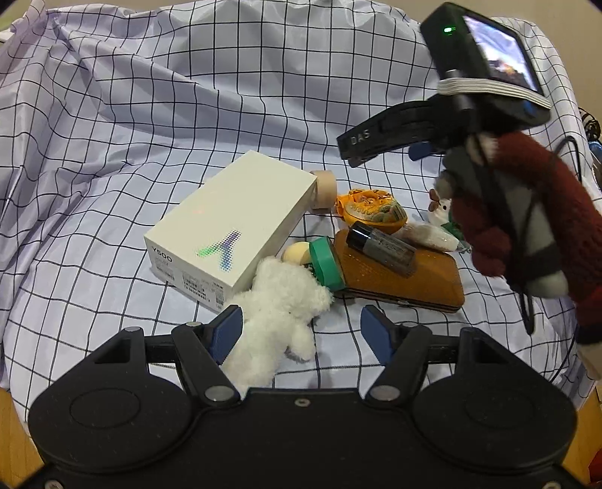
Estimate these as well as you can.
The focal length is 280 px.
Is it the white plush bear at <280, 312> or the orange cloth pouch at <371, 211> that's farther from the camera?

orange cloth pouch

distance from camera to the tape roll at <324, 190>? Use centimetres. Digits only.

33.2

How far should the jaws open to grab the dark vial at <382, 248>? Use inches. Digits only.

1.1

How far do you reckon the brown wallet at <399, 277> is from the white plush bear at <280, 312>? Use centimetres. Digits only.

13.2

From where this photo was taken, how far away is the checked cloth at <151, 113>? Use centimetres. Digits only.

34.5

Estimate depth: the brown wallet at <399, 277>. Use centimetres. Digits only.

27.2

